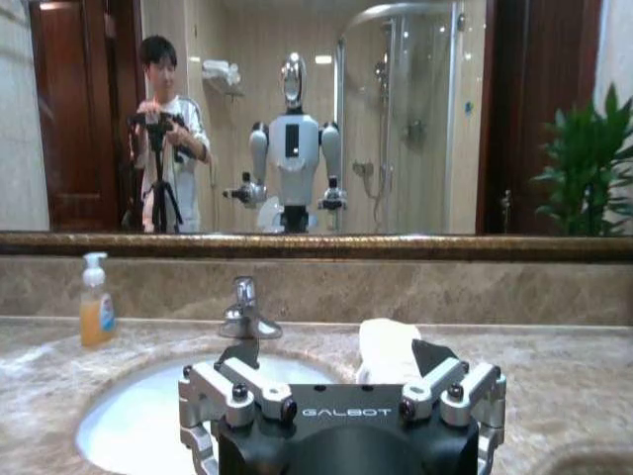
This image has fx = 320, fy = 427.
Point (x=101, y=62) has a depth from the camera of 1998 millimeters.
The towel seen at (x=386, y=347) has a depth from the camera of 562 millimeters.
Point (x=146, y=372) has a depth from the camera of 654 millimeters.
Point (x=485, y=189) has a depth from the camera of 1843 millimeters.
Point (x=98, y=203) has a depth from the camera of 2078 millimeters.
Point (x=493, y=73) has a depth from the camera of 1753 millimeters.
